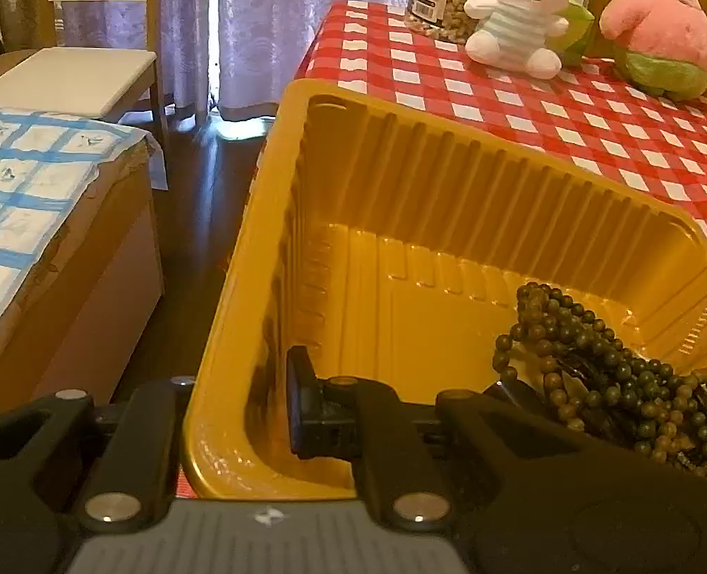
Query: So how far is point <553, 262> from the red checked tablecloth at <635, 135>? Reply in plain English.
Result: The distance of point <553, 262> from the red checked tablecloth at <635, 135> is about 34 cm.
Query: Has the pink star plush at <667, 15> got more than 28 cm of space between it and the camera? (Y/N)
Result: Y
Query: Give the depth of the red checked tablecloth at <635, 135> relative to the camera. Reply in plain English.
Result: The range from the camera to the red checked tablecloth at <635, 135> is 51 cm.
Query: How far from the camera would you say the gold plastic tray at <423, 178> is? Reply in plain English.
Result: The camera's distance to the gold plastic tray at <423, 178> comes out to 25 cm.
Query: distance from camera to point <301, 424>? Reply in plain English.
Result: Judging by eye, point <301, 424> is 10 cm from the camera.
